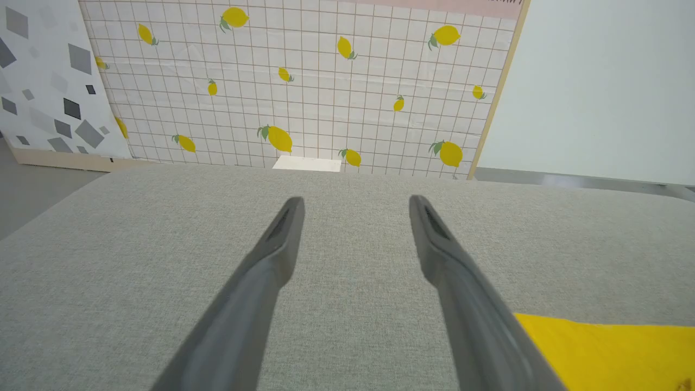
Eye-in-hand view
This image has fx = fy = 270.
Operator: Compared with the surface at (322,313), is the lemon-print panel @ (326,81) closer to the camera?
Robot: no
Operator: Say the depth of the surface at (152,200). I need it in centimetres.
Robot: 32 centimetres
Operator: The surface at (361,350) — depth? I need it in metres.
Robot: 0.18 metres
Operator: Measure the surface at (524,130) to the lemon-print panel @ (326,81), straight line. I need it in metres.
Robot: 0.78 metres
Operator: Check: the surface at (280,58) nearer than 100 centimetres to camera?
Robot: yes
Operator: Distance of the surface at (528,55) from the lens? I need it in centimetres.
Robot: 86 centimetres
